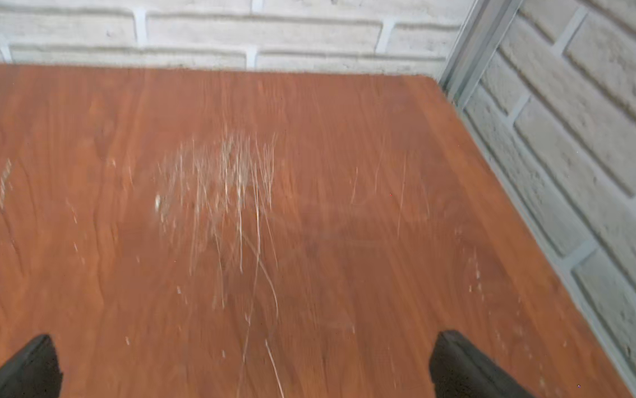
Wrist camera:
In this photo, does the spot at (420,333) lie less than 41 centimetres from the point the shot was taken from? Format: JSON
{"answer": true}

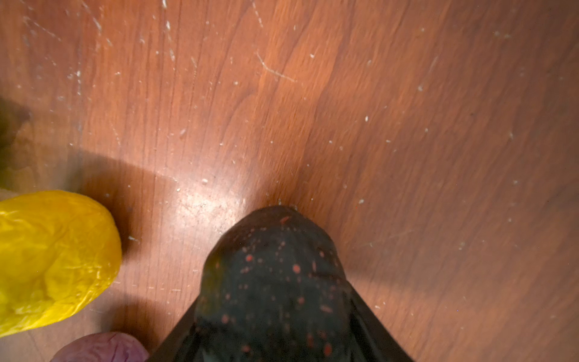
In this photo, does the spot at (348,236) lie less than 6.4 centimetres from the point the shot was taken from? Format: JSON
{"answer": false}

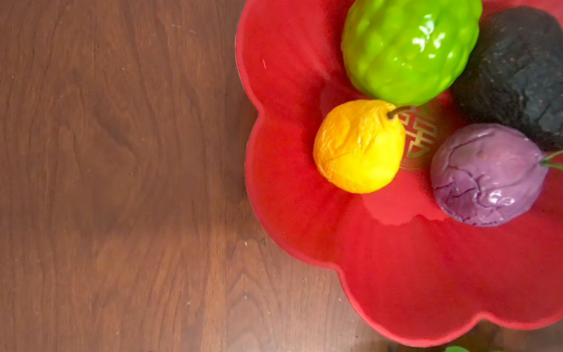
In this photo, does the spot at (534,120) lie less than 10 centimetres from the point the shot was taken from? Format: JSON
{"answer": false}

